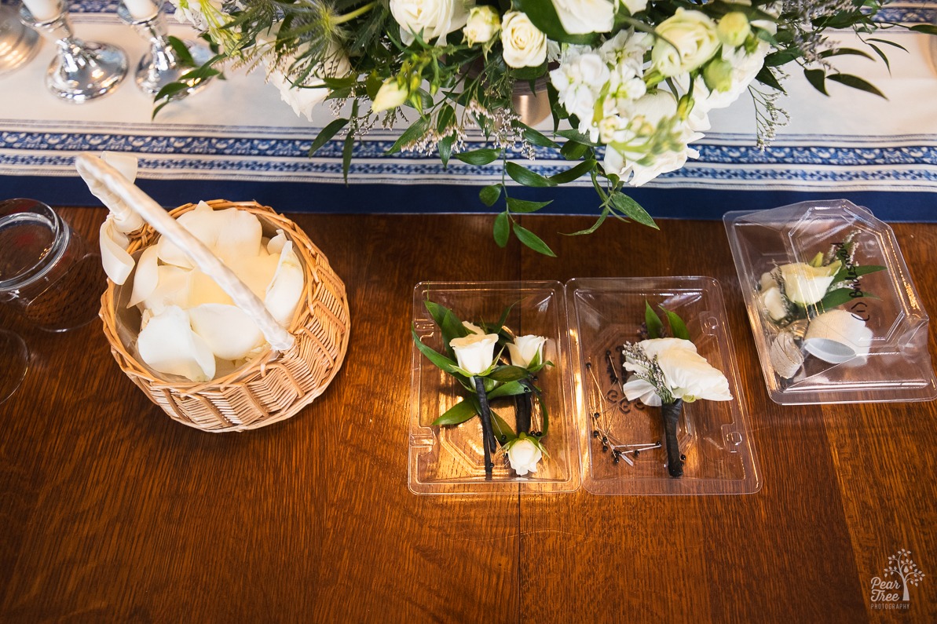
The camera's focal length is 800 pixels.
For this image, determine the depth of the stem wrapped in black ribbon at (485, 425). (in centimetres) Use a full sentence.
The distance between the lens and the stem wrapped in black ribbon at (485, 425) is 52.8 centimetres.
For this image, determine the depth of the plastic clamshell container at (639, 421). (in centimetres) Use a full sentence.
The distance between the lens and the plastic clamshell container at (639, 421) is 54.7 centimetres.
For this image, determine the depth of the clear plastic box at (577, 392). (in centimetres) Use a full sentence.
The distance between the lens and the clear plastic box at (577, 392) is 55.1 centimetres.
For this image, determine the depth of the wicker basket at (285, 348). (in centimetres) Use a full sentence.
The distance between the lens and the wicker basket at (285, 348) is 47.3 centimetres.
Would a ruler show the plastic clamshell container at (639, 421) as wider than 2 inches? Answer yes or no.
yes
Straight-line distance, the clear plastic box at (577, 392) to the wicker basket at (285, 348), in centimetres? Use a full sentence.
The vector from the clear plastic box at (577, 392) to the wicker basket at (285, 348) has a length of 20.1 centimetres.
